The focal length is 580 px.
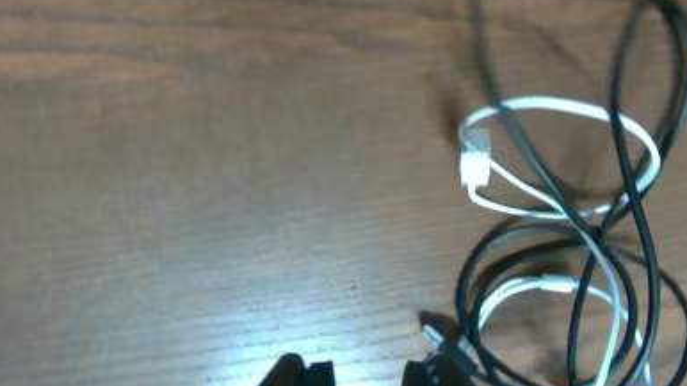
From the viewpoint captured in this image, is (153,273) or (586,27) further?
(586,27)

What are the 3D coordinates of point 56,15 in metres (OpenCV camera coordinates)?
(-0.138, -0.086, 0.281)

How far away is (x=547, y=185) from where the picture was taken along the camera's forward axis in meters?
0.325

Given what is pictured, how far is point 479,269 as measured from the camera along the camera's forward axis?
1.058ft

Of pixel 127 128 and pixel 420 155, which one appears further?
pixel 420 155

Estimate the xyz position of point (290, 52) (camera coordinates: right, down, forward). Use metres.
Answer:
(-0.027, -0.073, 0.300)

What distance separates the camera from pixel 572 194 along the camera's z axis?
0.329 metres

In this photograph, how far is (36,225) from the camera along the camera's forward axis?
11.25 inches

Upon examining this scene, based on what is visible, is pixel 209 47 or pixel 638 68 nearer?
pixel 209 47

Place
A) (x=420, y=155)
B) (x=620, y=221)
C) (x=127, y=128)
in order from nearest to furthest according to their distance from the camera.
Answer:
(x=127, y=128), (x=420, y=155), (x=620, y=221)

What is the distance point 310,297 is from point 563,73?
0.189 metres

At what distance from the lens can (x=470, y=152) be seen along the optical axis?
1.037 feet

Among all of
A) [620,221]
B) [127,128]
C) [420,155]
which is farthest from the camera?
[620,221]

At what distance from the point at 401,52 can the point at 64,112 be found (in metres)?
0.172

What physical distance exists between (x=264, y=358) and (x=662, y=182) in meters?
0.253

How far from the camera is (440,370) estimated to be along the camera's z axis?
0.085 metres

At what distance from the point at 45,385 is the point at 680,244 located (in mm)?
361

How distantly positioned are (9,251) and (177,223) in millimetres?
79

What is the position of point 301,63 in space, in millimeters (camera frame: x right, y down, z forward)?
(-21, -67, 301)

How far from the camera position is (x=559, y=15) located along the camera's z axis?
1.054ft

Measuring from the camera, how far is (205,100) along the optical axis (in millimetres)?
294

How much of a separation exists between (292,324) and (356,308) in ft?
0.115

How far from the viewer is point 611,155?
33.1cm
